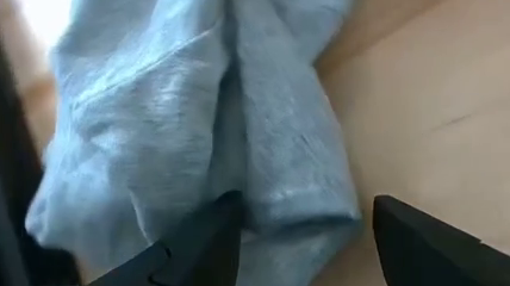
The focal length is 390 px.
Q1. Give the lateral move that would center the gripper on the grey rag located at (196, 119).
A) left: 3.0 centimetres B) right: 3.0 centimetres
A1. A) left: 3.0 centimetres

